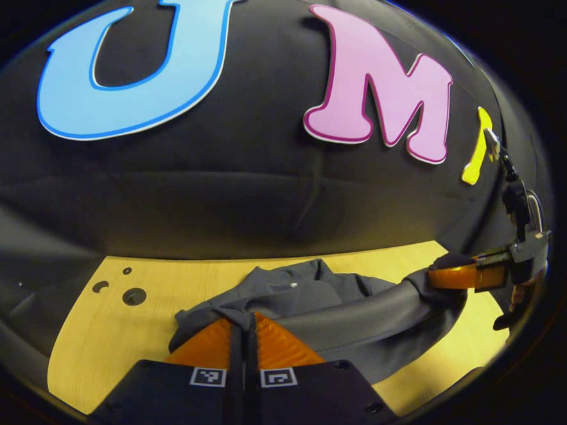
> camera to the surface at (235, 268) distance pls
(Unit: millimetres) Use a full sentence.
In this image, the depth of the surface at (235, 268) is roughly 448 mm.
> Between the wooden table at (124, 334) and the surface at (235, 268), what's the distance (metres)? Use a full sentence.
Measured point to point, the wooden table at (124, 334) and the surface at (235, 268) are 0.298 m apart.
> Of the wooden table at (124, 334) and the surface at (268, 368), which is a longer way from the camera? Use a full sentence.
Of the wooden table at (124, 334) and the surface at (268, 368), the camera is farther from the wooden table at (124, 334).
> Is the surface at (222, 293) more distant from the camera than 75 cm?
no
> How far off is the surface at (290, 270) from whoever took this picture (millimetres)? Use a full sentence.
Looking through the camera, the surface at (290, 270) is about 449 mm away.
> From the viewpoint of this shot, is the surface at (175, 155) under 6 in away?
no
